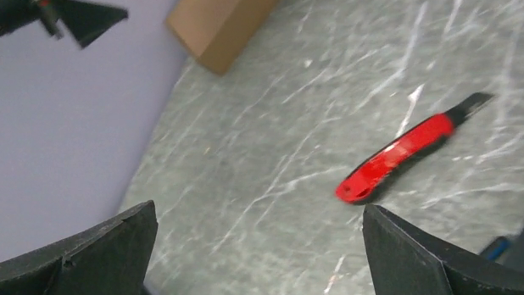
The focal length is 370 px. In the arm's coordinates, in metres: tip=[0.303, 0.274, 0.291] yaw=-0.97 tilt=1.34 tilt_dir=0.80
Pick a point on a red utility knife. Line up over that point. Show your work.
Red utility knife: pixel (359, 190)
Where the gripper would land: (454, 273)
Offset right in the picture ~ -0.077 m
Offset up in the picture ~ 0.091 m
Picture right, in the arm's axes = (cos(yaw), sin(yaw)) = (cos(-0.97), sin(-0.97)) = (0.565, -0.825)
Picture up, in the arm's axes = (-sin(yaw), cos(yaw)) = (0.825, 0.565)
Move = offset right * picture right + offset up * picture up = -0.077 * (0.565, -0.825) + 0.091 * (0.825, 0.565) = (0.032, 0.115) m
Target = tip + move = (0.303, 0.274) + (0.032, 0.115) = (0.335, 0.389) m
Length of the move = sqrt(0.032**2 + 0.115**2) = 0.119 m
Lined up to begin with (within 0.02 m)? 0.119 >= 0.02, so no
